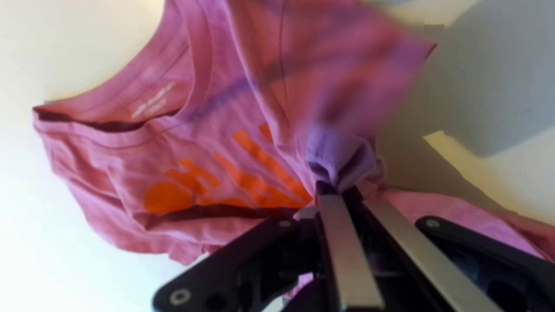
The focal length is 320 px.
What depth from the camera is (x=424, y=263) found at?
9.0 centimetres

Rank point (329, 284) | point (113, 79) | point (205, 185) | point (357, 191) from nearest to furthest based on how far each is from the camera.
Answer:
point (329, 284) → point (357, 191) → point (113, 79) → point (205, 185)

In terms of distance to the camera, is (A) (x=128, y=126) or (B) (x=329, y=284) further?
(A) (x=128, y=126)

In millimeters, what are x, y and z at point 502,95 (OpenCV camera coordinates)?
(137, -39, 196)

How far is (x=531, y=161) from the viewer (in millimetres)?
223

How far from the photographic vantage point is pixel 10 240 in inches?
12.83

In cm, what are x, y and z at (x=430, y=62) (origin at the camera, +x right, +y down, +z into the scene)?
(8.9, -5.6, 18.7)

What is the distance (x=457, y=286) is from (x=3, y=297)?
0.530m

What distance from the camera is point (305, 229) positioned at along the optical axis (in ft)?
0.405

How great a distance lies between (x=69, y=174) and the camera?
0.242m

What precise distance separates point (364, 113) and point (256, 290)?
118 millimetres

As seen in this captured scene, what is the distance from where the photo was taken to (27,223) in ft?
1.005

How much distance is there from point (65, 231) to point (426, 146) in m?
0.332

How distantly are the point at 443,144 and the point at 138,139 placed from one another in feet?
0.698

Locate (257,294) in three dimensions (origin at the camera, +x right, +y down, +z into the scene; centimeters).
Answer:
(-0.7, 4.4, 10.3)

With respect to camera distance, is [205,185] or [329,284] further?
[205,185]

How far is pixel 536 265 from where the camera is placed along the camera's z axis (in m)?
0.098

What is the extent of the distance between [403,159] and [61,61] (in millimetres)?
238

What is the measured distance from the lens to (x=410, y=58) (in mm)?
176

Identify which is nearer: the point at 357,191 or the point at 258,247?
the point at 258,247

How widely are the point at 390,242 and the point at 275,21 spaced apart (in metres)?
0.132

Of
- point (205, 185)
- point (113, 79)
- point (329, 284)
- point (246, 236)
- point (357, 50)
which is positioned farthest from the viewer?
point (205, 185)

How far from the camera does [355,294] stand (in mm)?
73
